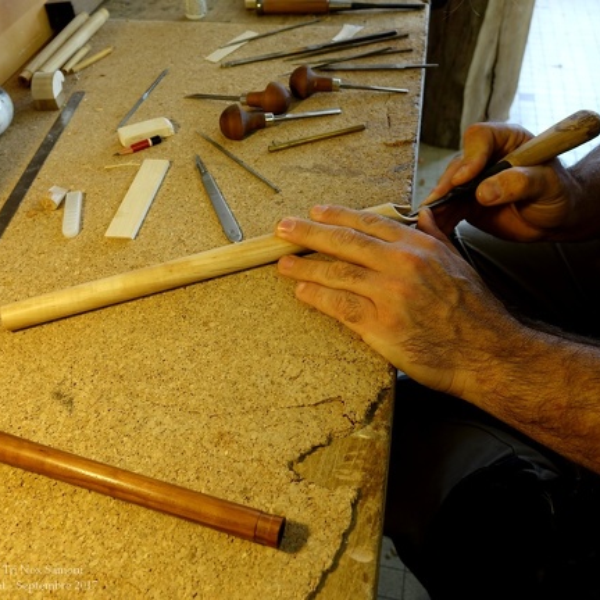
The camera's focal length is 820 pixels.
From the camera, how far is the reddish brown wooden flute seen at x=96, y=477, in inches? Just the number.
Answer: 22.5
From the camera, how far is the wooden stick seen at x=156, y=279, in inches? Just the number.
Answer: 27.0
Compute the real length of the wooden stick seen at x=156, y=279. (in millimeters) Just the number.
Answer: 343
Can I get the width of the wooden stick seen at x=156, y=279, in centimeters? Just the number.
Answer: 2.1
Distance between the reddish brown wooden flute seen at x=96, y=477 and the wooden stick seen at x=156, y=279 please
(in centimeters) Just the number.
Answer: 18.3
